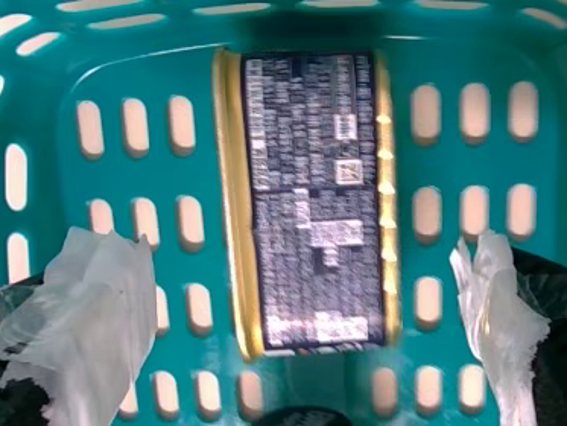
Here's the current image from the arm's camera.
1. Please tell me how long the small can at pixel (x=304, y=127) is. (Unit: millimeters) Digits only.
89
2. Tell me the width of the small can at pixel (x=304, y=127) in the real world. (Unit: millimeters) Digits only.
50
